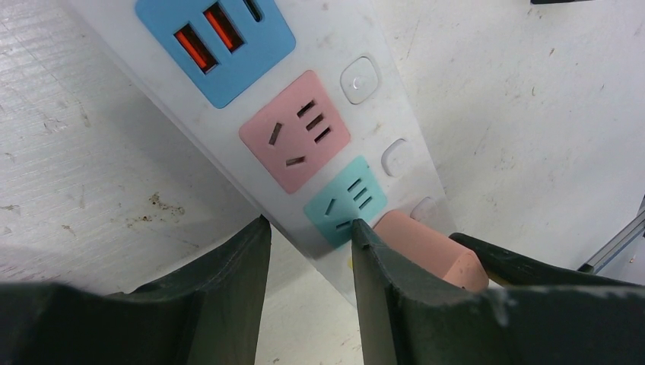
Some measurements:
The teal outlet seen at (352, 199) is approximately 3.4 cm in width.
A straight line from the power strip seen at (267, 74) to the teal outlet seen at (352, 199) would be 6.4 cm long.
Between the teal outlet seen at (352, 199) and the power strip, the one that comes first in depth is the power strip.
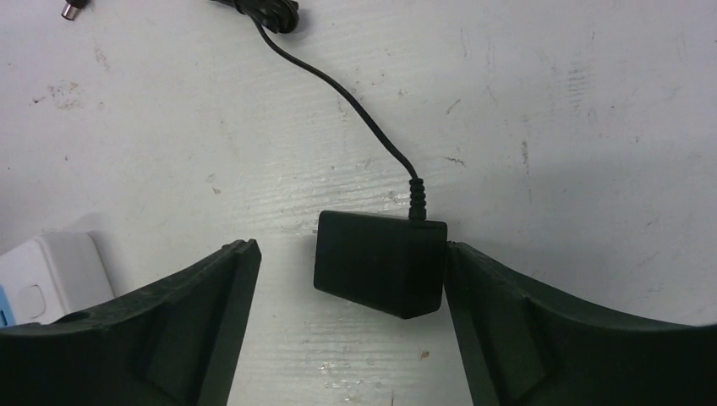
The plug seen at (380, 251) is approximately 3.6 cm in width.
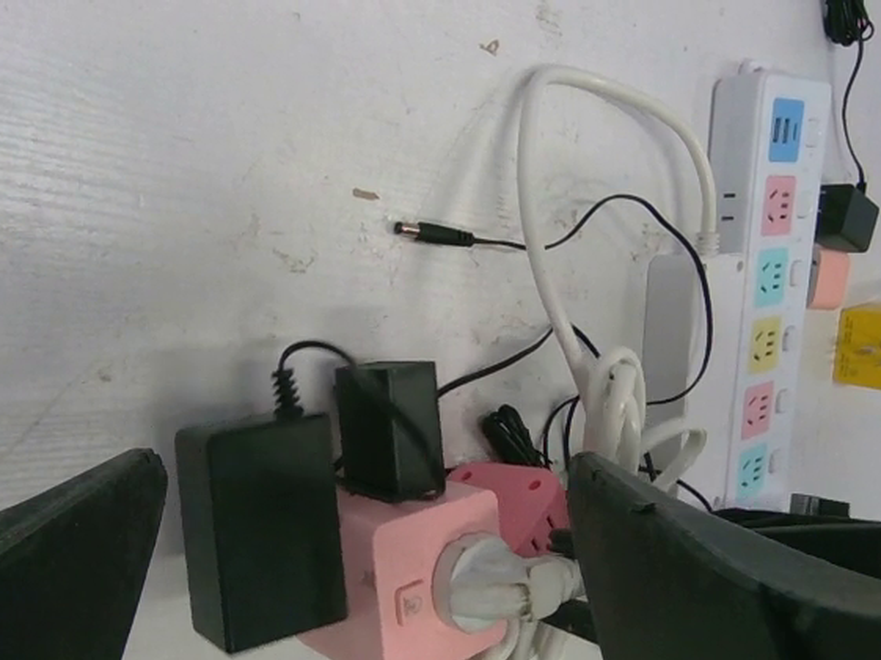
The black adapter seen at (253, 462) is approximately 5.0 cm in width.
